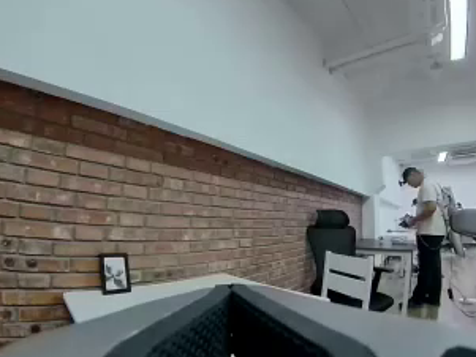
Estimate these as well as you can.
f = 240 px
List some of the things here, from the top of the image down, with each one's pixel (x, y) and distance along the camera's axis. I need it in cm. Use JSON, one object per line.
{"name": "black office chair", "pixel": [332, 232], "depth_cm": 192.2}
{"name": "white side table", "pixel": [381, 248], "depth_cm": 216.6}
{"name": "framed picture", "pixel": [114, 270], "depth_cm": 80.2}
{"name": "white chair", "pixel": [348, 277], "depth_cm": 158.0}

